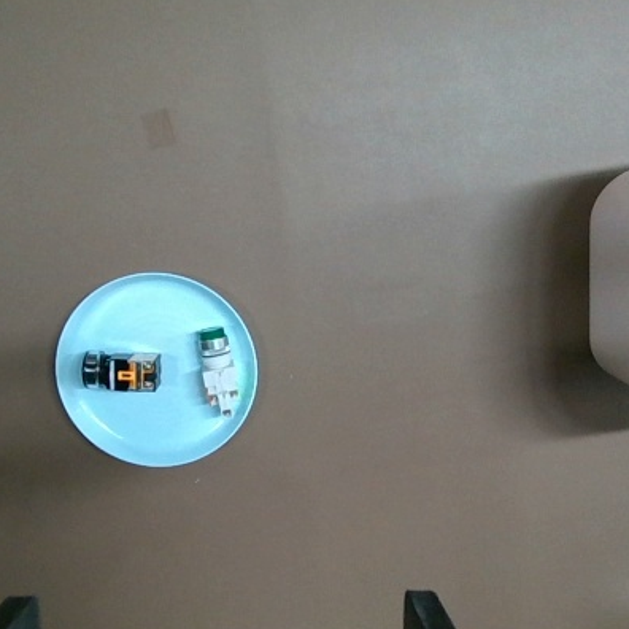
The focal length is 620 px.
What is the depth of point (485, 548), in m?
0.649
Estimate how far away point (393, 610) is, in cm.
66.2
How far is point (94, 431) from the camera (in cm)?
58.4
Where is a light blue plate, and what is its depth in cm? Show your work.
Location: (153, 312)
Edge pixels: (56, 370), (256, 370)
Size in pixels = 256 − 56 = 200 px
Physical size ≈ 18.5 cm
Depth = focal length × physical size ÷ size in pixels = 620 × 18.5 ÷ 200 = 57.4 cm
